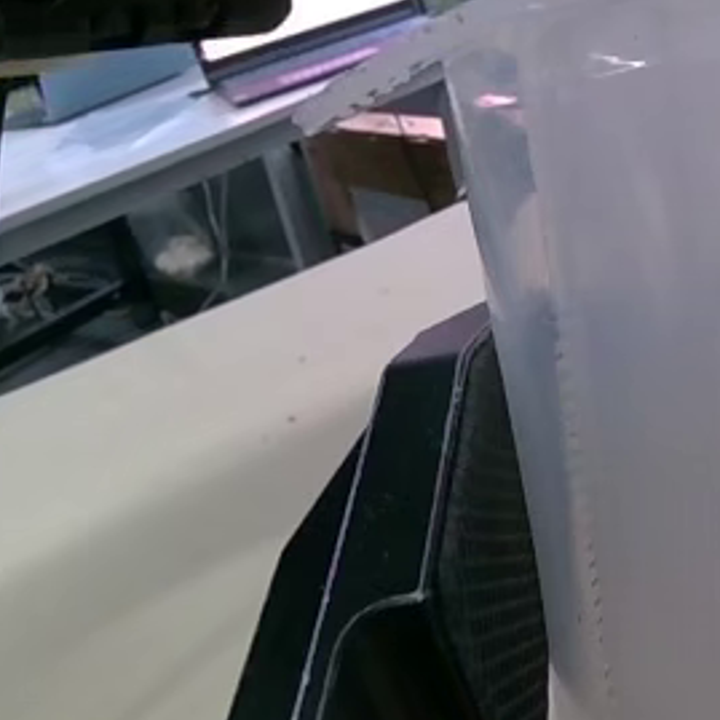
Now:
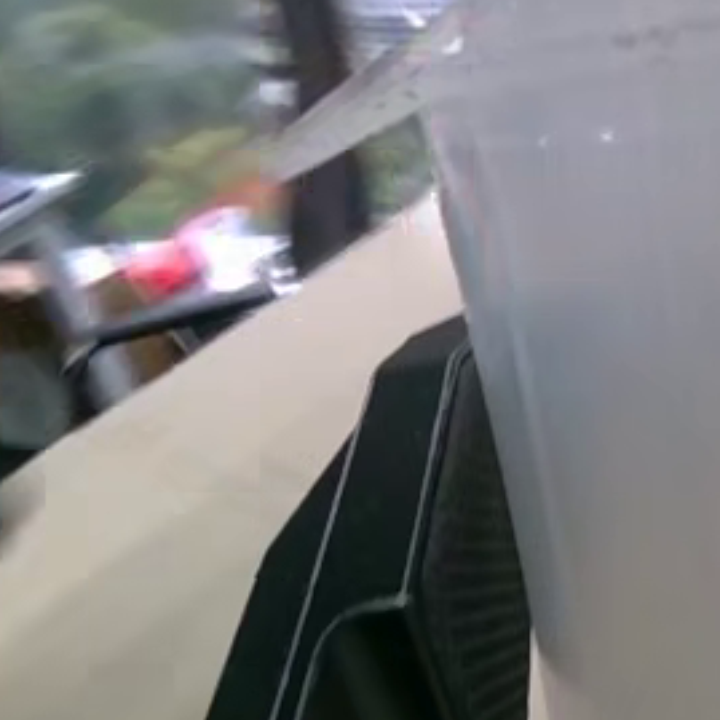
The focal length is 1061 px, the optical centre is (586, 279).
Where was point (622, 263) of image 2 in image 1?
moved
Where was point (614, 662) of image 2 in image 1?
moved
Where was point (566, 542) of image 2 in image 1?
moved
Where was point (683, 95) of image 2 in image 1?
moved
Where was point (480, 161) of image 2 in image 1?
moved
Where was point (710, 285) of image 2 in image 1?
moved
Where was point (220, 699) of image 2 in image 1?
on the gripper
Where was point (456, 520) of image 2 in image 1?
on the gripper
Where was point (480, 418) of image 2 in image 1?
on the gripper
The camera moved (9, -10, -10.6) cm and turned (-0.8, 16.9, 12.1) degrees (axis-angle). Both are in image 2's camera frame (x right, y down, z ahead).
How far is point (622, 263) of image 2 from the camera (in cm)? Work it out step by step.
In image 1: it moved, so can't triangulate
Estimated depth ≈ 7.3 cm
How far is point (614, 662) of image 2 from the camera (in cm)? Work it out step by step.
In image 1: it moved, so can't triangulate
Estimated depth ≈ 8.4 cm
